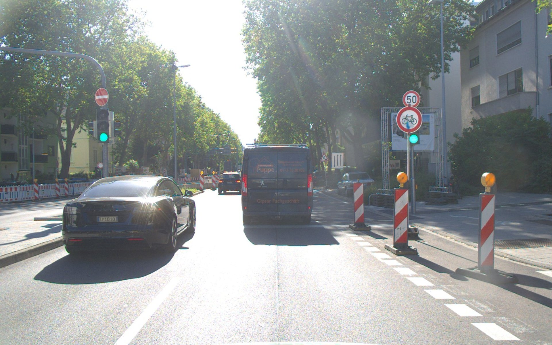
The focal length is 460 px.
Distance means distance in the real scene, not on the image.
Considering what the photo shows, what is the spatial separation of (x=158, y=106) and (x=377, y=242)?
53484mm

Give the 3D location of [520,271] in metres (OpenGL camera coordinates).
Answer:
(3.62, -1.46, -7.01)

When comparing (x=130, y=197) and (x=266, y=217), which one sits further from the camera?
(x=266, y=217)

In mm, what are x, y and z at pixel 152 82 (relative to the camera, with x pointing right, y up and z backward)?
(-16112, 10473, -58439)

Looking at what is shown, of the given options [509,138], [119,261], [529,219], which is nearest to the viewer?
[119,261]

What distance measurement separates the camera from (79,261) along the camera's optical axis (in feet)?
26.2

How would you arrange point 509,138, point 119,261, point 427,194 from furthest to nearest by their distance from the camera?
point 509,138, point 427,194, point 119,261

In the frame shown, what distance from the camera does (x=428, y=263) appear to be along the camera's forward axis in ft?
25.5

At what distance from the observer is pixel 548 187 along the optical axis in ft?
70.7

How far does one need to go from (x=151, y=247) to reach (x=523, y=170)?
71.6 ft

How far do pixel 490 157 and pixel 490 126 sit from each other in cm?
197

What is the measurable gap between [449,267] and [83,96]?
39832 millimetres

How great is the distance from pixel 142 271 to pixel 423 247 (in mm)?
5410

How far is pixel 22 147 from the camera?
177ft

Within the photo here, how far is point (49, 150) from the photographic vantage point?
6069 centimetres

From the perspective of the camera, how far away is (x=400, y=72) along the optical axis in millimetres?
32913

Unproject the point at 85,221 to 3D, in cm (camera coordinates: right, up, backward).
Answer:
(-316, -80, -754)

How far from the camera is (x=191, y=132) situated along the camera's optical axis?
7382 cm

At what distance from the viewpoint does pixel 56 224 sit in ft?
39.3

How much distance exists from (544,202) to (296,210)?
10583 millimetres

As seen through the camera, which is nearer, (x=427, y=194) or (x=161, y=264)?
(x=161, y=264)

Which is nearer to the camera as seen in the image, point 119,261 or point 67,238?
point 67,238

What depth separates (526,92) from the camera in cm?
2848
